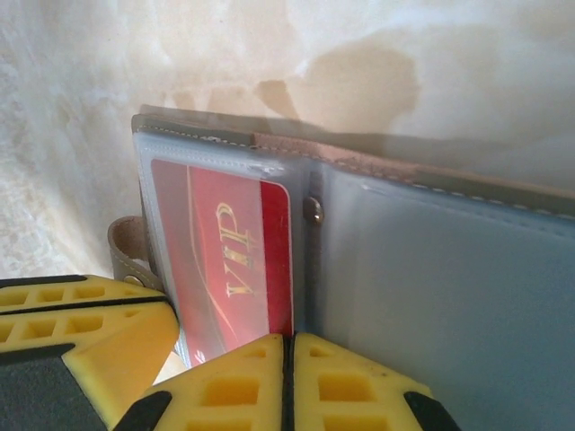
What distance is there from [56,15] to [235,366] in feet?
0.515

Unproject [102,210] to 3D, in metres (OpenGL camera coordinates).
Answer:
(-0.090, 0.004, -0.171)

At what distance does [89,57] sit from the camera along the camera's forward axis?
13.6 cm

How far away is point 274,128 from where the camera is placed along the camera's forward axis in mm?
88

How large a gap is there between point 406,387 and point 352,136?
50 millimetres

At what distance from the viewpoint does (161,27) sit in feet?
0.340

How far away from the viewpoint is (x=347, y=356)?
76 mm

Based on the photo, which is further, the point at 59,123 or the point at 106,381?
the point at 59,123

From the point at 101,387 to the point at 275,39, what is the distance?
10.6 cm

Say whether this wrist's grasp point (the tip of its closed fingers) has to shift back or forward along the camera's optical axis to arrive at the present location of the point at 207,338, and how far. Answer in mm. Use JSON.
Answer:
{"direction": "forward", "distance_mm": 27}

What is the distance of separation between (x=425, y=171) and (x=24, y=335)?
0.118 meters

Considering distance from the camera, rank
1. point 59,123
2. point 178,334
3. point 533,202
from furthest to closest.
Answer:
point 59,123 > point 178,334 > point 533,202

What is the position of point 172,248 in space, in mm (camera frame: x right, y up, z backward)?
(-38, -9, -116)

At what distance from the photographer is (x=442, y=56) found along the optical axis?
0.060 meters

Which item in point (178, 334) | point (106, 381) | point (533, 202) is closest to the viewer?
point (533, 202)

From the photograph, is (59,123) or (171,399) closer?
(171,399)

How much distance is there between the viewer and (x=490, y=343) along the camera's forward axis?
64mm

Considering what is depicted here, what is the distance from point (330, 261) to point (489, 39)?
0.170 ft

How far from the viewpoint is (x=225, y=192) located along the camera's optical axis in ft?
0.298

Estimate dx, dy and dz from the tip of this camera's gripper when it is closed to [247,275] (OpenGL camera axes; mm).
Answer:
(-11, 20, -1)

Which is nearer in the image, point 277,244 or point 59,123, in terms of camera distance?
point 277,244

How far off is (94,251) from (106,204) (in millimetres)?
44

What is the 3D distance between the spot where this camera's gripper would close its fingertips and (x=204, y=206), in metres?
0.046

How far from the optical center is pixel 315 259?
8.5 cm

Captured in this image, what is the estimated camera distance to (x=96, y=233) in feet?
0.605

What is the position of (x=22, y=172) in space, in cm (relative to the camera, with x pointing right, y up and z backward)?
(-18.0, 3.2, -23.7)

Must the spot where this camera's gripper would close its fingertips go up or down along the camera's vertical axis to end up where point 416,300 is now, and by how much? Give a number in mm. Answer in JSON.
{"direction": "up", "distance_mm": 19}
